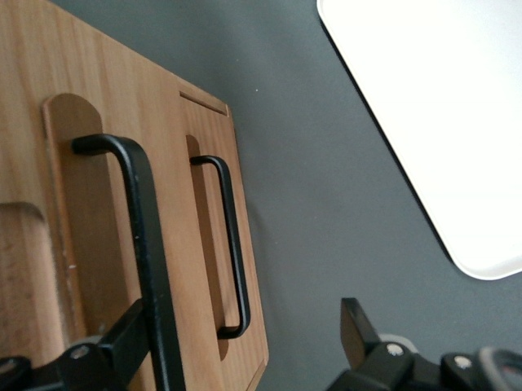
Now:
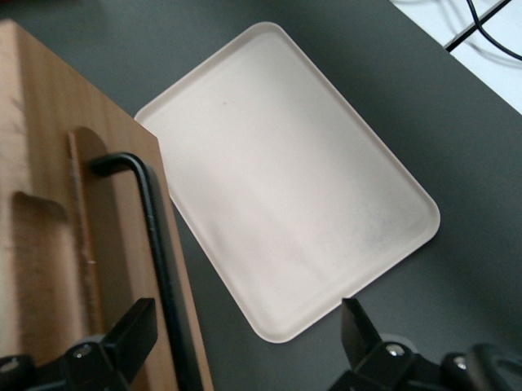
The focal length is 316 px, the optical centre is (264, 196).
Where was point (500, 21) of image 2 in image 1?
out of view
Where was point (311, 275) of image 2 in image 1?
out of view
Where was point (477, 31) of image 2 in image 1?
out of view
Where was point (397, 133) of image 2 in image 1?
out of view
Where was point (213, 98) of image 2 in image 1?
out of view
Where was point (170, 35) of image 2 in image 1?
out of view
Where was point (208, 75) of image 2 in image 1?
out of view
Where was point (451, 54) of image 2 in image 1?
out of view
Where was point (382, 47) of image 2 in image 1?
out of view
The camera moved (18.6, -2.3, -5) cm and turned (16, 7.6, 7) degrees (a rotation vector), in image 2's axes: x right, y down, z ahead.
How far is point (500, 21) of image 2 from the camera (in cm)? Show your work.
Match in image 1: out of view, so can't triangulate
Estimated depth ≈ 41.6 cm
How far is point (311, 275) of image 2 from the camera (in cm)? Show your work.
Match in image 1: out of view, so can't triangulate
Estimated depth ≈ 39.7 cm
